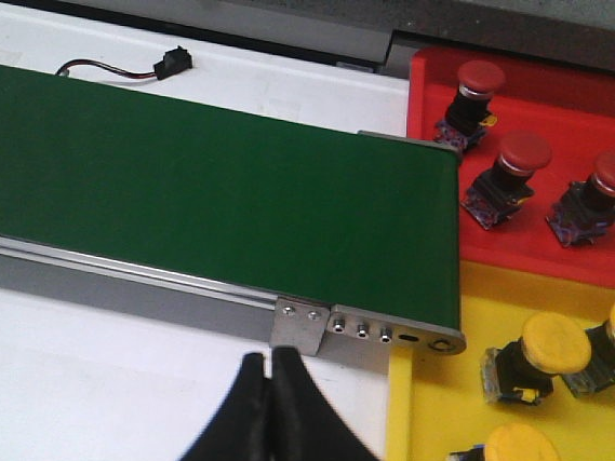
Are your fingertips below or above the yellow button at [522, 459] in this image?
Above

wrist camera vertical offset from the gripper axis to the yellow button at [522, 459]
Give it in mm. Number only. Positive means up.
-118

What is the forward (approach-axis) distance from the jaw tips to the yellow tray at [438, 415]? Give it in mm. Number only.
188

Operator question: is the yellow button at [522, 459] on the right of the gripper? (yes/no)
Yes

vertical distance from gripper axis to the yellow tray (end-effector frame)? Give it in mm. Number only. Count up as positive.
-154

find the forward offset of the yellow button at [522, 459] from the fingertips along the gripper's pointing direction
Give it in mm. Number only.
108

